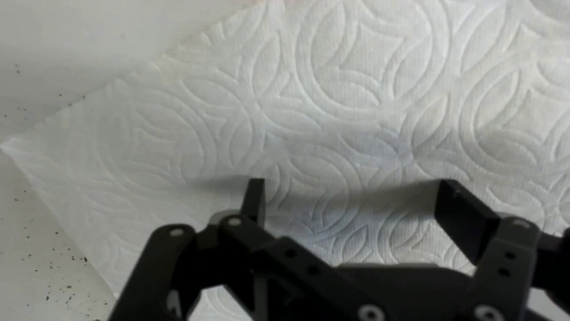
<question>which one is more distant the point at (370,296) or the embossed paper towel at (320,120)
Options: the embossed paper towel at (320,120) | the point at (370,296)</question>
<answer>the embossed paper towel at (320,120)</answer>
<question>please estimate depth for the point at (459,228)
Options: 13.9 centimetres | 25.6 centimetres | 7.6 centimetres</question>
<answer>13.9 centimetres</answer>
<question>Which of the point at (50,198) and the point at (195,29) is the camera farther from?
Options: the point at (195,29) | the point at (50,198)</question>
<answer>the point at (50,198)</answer>
<question>The point at (396,222) — depth?
Options: 8.2 centimetres | 16.8 centimetres | 34.4 centimetres | 4.0 centimetres</question>
<answer>16.8 centimetres</answer>
